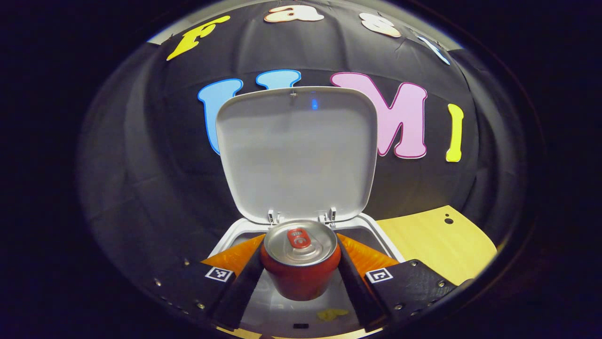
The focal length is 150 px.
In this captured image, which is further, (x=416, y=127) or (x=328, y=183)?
(x=416, y=127)

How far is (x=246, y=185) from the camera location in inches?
7.19

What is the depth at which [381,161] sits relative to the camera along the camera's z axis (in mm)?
440

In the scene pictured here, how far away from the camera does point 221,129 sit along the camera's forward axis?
0.15m

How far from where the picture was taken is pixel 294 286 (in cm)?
9.4

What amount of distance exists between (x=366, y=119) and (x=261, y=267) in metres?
0.21

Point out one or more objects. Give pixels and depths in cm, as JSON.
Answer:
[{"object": "pop can", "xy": [301, 261], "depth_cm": 8.9}]

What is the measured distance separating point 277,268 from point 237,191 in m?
0.13

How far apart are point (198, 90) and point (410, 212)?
3.358 feet

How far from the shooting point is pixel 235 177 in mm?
177

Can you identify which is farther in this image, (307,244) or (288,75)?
(288,75)

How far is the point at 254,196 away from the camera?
0.621ft

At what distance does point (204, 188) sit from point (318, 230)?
1.780 ft

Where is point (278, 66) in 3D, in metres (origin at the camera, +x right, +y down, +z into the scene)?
(-0.069, -0.364, 0.335)

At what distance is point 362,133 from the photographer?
0.16 m

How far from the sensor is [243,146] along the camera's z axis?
162mm

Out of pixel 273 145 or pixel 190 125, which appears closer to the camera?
pixel 273 145

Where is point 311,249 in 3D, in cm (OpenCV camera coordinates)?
(0.7, 6.4, 9.9)
